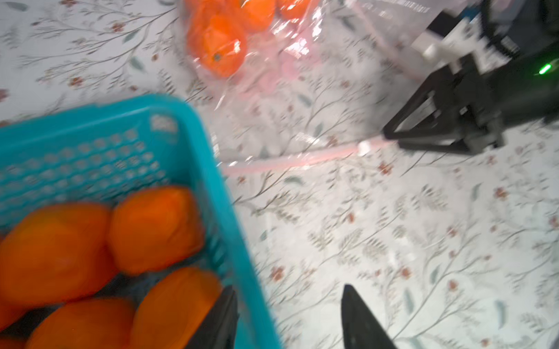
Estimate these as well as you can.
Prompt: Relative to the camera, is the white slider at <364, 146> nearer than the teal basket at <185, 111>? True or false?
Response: False.

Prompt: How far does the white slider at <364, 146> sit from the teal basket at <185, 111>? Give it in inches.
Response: They're about 8.7 inches apart.

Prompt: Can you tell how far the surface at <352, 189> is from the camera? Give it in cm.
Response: About 28.0 centimetres from the camera.

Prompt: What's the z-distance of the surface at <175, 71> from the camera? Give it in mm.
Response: I'd estimate 302 millimetres.

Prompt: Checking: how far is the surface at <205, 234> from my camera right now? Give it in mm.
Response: The camera is 212 millimetres from the surface at <205, 234>.

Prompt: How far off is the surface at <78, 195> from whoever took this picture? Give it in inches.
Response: I'd say 8.2 inches.

